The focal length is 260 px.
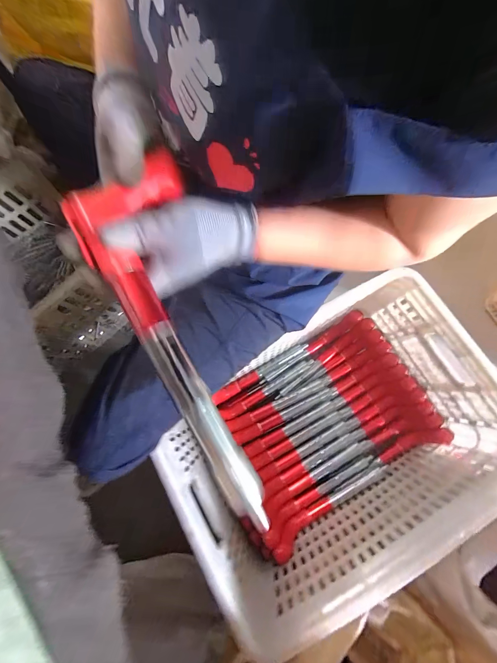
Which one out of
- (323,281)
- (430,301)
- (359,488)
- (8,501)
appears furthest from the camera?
(359,488)

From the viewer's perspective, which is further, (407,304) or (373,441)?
(373,441)

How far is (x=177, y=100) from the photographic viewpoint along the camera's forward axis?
193 mm

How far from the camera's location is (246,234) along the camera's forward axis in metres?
0.24

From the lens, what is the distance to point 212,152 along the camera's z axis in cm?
19.7

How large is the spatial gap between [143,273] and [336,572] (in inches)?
23.22

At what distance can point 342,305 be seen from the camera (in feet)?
1.89

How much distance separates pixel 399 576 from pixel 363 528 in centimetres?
13.9

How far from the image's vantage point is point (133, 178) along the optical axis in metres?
0.22

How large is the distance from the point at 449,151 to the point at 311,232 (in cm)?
13.2

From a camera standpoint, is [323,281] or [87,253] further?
[323,281]

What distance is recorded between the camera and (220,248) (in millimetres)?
230

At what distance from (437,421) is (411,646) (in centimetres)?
41.7

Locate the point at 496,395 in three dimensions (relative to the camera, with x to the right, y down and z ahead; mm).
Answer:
(444, 114, 462)

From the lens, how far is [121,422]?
1.106ft

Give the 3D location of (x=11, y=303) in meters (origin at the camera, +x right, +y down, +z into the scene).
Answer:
(-0.248, -0.029, 0.271)

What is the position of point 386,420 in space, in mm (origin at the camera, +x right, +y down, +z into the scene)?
(368, 239, 692)

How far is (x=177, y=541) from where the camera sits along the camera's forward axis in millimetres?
620

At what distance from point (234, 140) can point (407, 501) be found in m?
0.69

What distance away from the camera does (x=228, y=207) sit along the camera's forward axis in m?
0.23

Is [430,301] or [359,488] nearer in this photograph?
[430,301]

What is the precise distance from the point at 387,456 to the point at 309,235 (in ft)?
2.19

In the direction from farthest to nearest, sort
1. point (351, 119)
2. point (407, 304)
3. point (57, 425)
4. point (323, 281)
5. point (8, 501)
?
point (407, 304)
point (323, 281)
point (57, 425)
point (8, 501)
point (351, 119)
